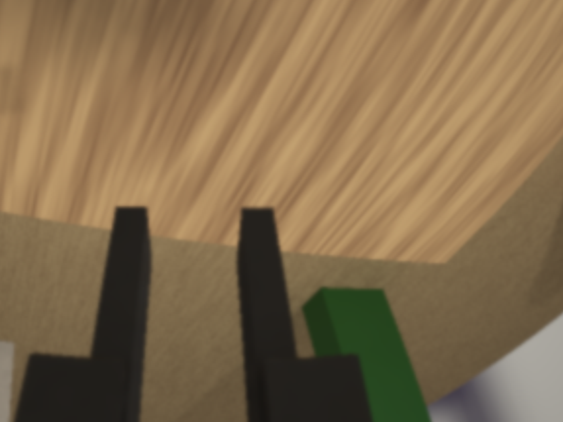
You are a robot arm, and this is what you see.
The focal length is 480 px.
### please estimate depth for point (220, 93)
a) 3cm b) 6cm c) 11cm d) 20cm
d) 20cm

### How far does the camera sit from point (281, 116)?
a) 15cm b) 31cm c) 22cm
c) 22cm

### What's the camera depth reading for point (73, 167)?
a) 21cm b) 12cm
a) 21cm

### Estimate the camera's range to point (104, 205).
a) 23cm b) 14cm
a) 23cm

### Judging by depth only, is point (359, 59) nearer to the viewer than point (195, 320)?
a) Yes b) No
a) Yes

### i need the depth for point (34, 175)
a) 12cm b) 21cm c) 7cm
b) 21cm

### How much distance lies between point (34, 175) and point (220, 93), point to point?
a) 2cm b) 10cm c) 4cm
b) 10cm

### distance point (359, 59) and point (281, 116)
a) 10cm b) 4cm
b) 4cm

